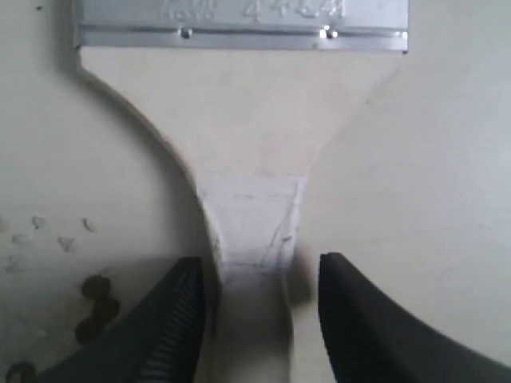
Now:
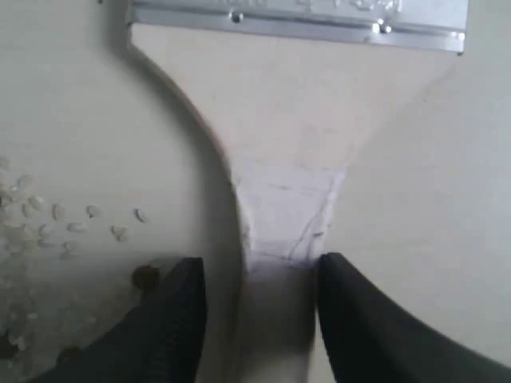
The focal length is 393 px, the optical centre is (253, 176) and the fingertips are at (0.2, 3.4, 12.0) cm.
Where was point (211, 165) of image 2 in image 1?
[171, 174]
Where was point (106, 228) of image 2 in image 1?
[53, 239]
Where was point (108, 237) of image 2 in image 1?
[56, 248]
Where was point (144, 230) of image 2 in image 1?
[94, 240]
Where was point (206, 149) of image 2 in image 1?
[164, 159]
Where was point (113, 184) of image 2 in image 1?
[59, 194]
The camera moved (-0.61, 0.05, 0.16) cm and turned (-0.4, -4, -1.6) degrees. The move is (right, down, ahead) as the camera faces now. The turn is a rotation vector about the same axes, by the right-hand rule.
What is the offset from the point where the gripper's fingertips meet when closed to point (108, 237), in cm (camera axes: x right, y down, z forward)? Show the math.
Same point in image 1: (56, 248)
Lens distortion: small
Without the rotation = (56, 248) rotated by (0.4, 4, 1.6) degrees = (88, 238)
Shift in x = 88 - 108 = -20 px
Pixels from centre = 88 - 253 = -165 px
Depth = (focal length × move right - pixels from centre × move ahead) / shift = (393 × (-0.61) - (-165) × 0.16) / (-20) = (-239.73 - (-26.4)) / (-20) = -213.33 / (-20) = 10.7 cm
Right of the camera = (x - centre x) × depth / focal length = (108 - 253) × 10.7 / 393 = -3.9 cm
Down from the camera = (y - centre y) × depth / focal length = (237 - 176) × 10.7 / 393 = 1.7 cm
From the fingertips = (right, down, depth) - fingertips = (-3.9, 1.7, 10.7) - (0.2, 3.4, 12.0) = (-4.1, -1.7, -1.3) cm
Is that point where the fingertips would close? no
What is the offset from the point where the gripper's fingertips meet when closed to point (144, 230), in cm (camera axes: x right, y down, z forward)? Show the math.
Same point in image 1: (94, 240)
Lens distortion: small
Without the rotation = (94, 240) rotated by (0.4, 4, 1.6) degrees = (124, 232)
Shift in x = 124 - 144 = -20 px
Pixels from centre = 124 - 253 = -129 px
Depth = (focal length × move right - pixels from centre × move ahead) / shift = (393 × (-0.61) - (-129) × 0.16) / (-20) = (-239.73 - (-20.64)) / (-20) = -219.09 / (-20) = 11.0 cm
Right of the camera = (x - centre x) × depth / focal length = (144 - 253) × 11.0 / 393 = -3.1 cm
Down from the camera = (y - centre y) × depth / focal length = (230 - 176) × 11.0 / 393 = 1.5 cm
From the fingertips = (right, down, depth) - fingertips = (-3.1, 1.5, 11.0) - (0.2, 3.4, 12.0) = (-3.3, -1.9, -1.0) cm
Is that point where the fingertips would close? no
